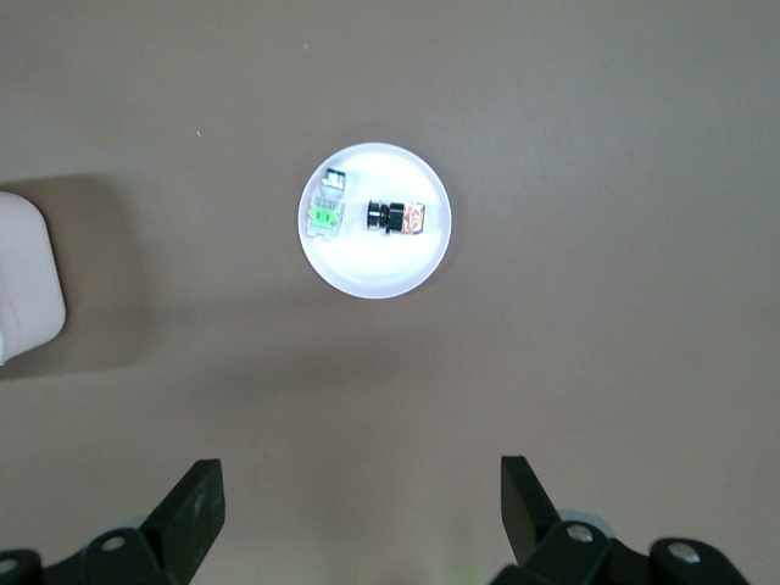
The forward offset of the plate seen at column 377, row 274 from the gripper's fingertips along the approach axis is 43.5 cm.
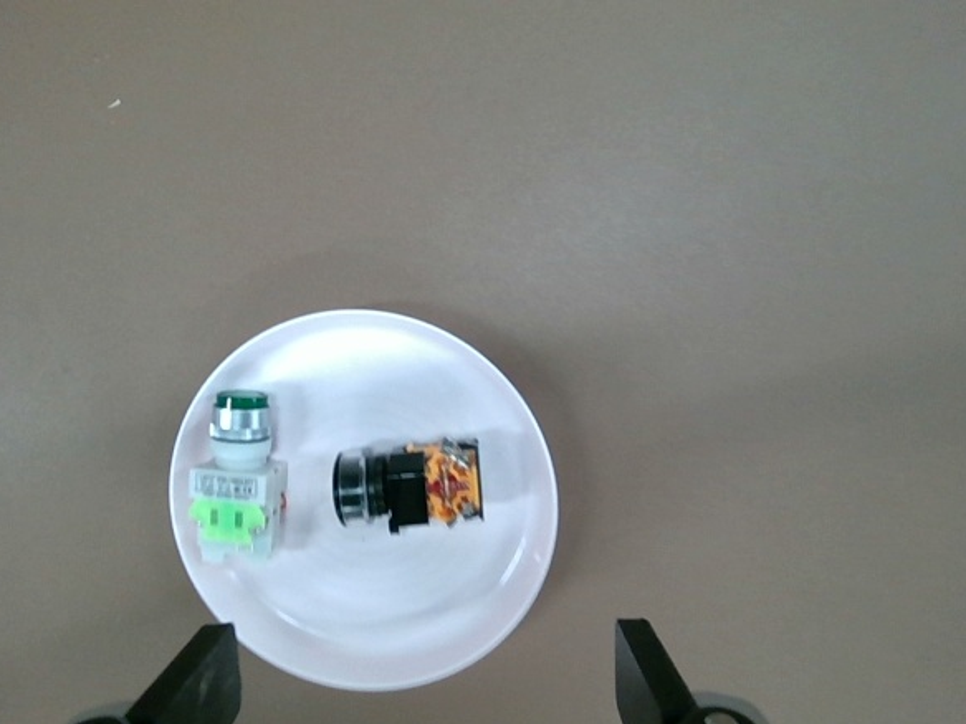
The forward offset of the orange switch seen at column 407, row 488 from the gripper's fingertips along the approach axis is 12.5 cm.
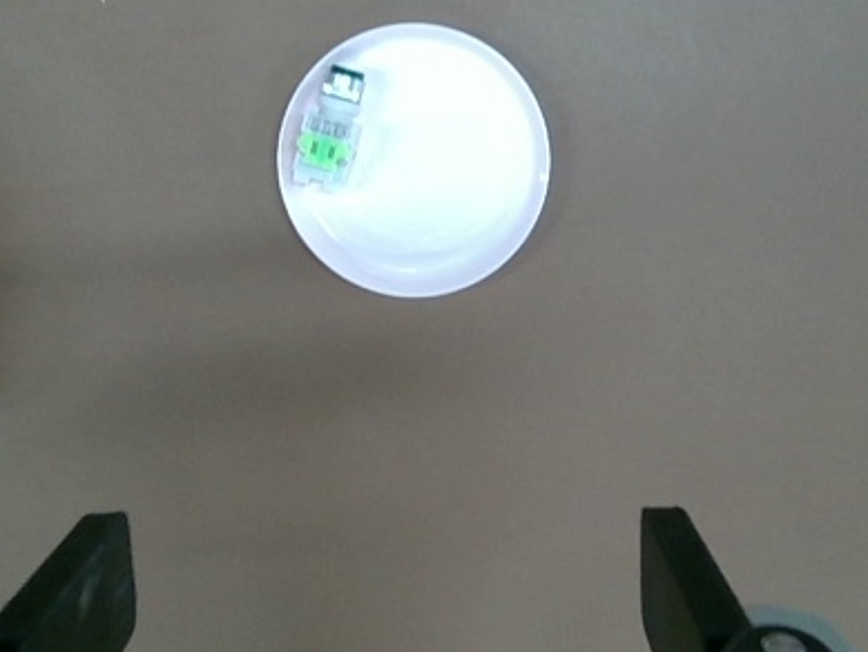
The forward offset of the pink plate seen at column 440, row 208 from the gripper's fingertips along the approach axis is 44.3 cm.
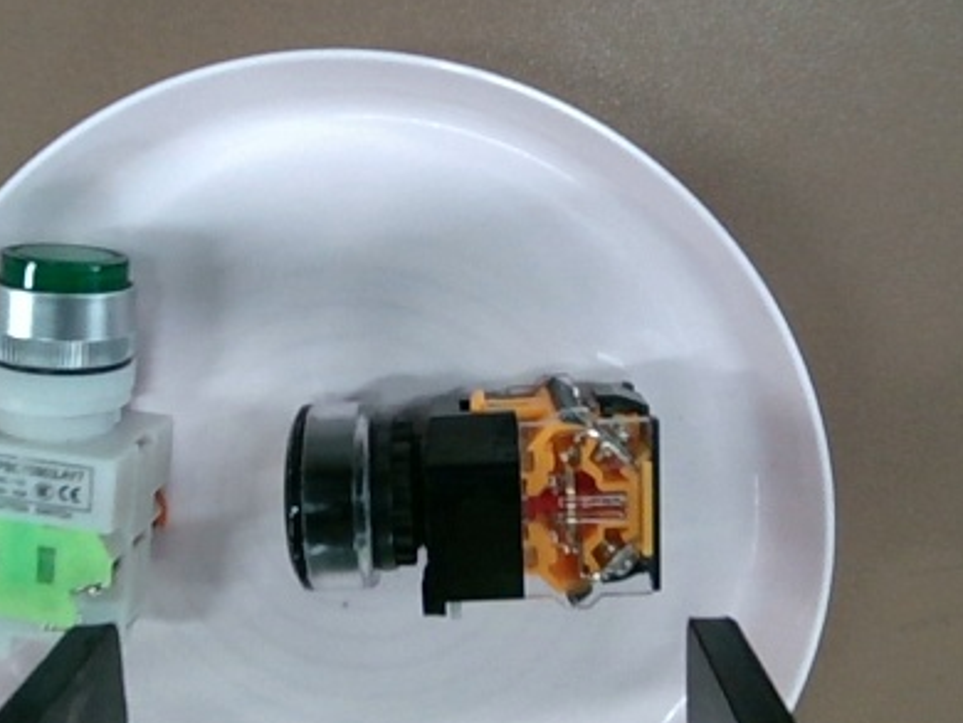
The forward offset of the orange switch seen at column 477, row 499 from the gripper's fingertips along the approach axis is 1.0 cm.
